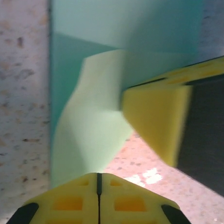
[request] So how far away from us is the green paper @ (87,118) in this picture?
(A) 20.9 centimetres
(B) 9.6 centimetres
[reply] B
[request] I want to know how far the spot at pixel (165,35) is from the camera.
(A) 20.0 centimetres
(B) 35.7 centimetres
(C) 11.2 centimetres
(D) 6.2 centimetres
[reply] C
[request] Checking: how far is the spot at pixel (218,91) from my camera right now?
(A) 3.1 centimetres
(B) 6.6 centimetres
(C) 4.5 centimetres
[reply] B
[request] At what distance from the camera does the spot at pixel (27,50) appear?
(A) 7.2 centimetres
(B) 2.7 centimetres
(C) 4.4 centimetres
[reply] A
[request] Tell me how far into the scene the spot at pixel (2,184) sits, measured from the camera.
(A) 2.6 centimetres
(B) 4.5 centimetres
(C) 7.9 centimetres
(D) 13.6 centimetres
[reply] C
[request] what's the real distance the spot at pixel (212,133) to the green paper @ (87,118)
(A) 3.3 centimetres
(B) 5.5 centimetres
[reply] B
